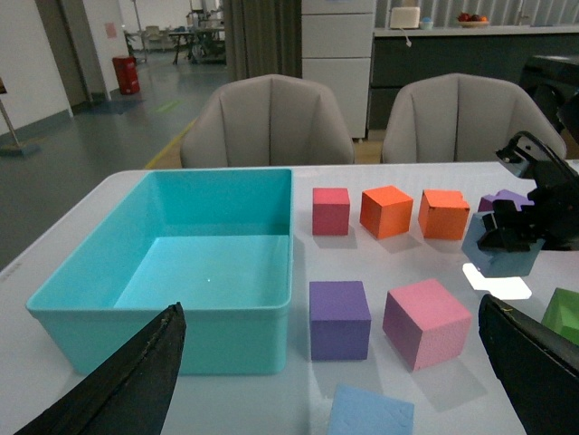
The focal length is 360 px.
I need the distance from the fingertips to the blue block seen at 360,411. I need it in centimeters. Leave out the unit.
20.8
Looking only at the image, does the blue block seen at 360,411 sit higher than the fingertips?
no
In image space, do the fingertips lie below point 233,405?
no
